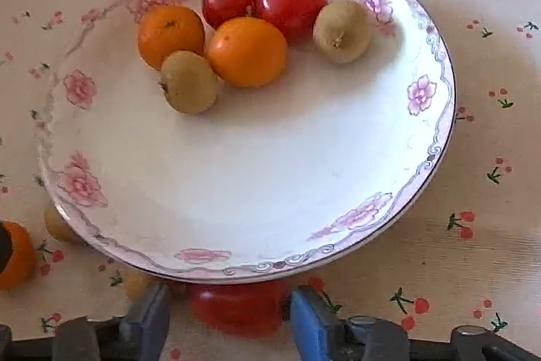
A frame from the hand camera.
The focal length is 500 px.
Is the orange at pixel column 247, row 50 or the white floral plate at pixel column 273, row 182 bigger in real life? white floral plate
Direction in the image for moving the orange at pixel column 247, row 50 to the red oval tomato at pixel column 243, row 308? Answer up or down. down
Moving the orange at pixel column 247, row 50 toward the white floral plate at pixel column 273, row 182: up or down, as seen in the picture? down
